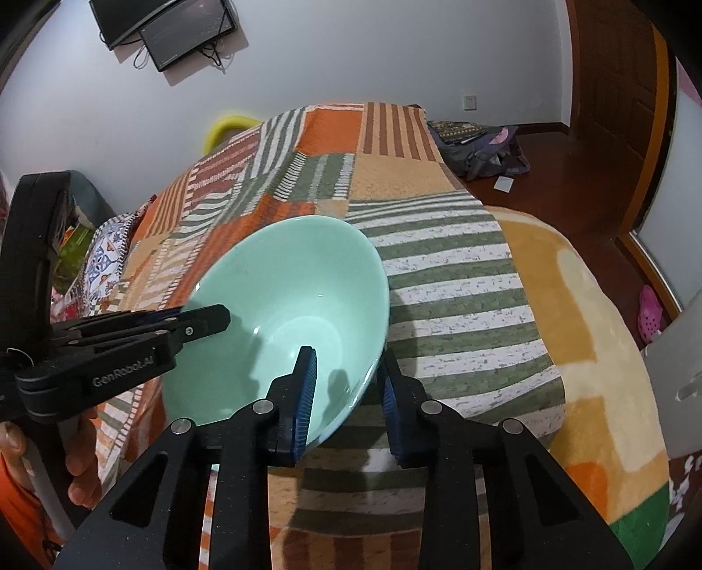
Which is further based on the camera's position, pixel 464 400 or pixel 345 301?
pixel 345 301

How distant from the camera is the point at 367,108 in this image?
49.1cm

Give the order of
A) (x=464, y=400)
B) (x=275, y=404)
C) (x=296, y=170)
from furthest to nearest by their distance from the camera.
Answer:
(x=296, y=170)
(x=464, y=400)
(x=275, y=404)

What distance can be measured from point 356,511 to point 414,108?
0.69 m

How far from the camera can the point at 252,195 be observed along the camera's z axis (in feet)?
1.24

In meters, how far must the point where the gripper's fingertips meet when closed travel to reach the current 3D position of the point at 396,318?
0.06

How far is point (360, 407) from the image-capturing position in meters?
0.15

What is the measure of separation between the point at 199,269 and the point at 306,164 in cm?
21.8

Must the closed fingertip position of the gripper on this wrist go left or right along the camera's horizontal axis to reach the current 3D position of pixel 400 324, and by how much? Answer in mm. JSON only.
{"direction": "right", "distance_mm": 36}

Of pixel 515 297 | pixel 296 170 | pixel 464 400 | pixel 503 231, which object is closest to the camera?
pixel 464 400

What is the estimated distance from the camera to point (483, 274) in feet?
0.57

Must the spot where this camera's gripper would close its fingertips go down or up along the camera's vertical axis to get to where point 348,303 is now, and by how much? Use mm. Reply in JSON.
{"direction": "up", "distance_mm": 29}

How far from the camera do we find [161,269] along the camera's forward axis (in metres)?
0.36

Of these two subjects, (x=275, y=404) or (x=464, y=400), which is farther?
(x=464, y=400)

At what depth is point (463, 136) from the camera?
3.324ft

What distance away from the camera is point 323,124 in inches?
18.23

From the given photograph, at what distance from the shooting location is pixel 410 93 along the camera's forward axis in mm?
1102

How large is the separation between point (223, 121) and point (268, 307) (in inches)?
51.56

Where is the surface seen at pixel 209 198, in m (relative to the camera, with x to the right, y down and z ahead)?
(-0.255, -0.177, 0.448)

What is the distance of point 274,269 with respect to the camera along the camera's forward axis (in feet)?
0.65

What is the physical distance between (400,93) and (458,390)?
57.62 inches

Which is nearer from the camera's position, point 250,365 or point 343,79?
point 250,365

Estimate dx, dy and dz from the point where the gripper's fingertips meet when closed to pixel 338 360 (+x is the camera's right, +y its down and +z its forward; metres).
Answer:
(-0.004, 0.004, 0.027)

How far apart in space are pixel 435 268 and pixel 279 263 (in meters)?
0.12

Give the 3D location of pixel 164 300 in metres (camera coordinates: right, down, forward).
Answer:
(-0.229, 0.011, 0.293)

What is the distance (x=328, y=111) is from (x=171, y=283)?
45.5cm

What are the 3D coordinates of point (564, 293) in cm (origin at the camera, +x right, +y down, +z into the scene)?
(16.9, 0.1, 15.8)
